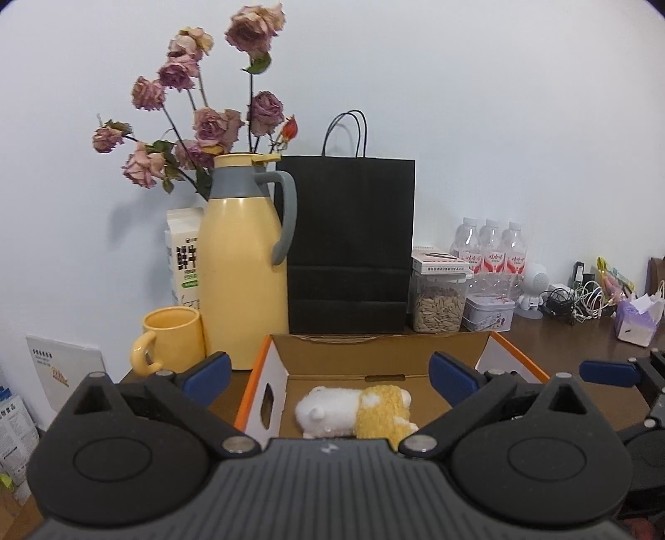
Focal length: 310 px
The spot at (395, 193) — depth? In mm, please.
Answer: 523 millimetres
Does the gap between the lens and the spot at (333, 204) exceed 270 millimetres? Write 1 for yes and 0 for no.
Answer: 1
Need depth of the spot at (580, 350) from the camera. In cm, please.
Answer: 46 centimetres
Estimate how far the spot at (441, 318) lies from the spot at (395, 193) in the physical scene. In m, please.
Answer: 0.25 metres
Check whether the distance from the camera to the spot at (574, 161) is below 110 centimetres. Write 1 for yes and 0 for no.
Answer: 1
